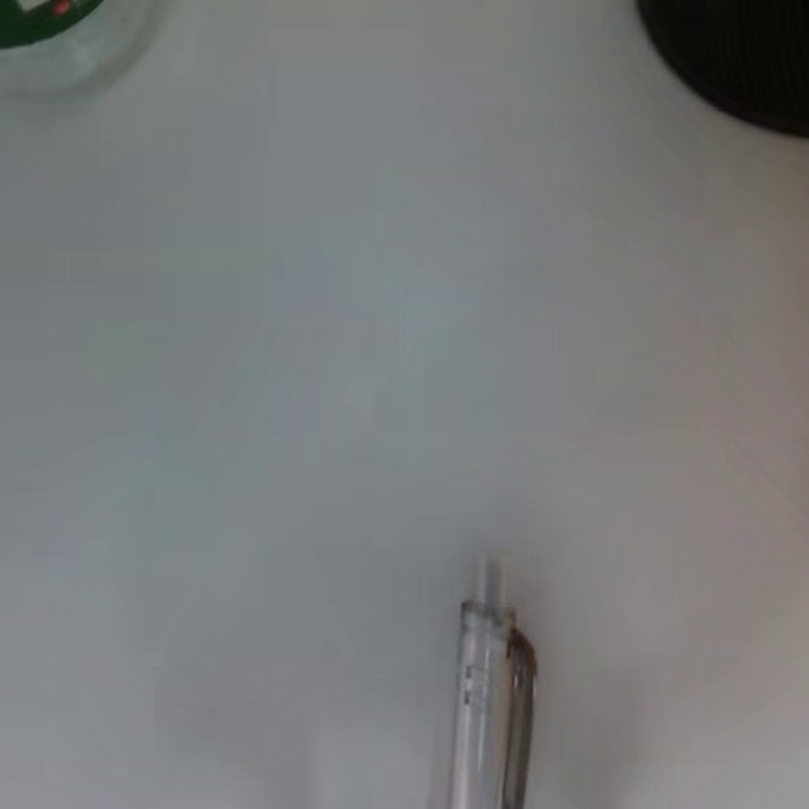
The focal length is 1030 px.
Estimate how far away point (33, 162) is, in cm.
23.0
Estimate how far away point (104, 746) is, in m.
0.213
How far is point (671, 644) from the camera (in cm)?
20.8
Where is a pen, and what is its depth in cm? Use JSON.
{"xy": [484, 716], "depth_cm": 20.7}
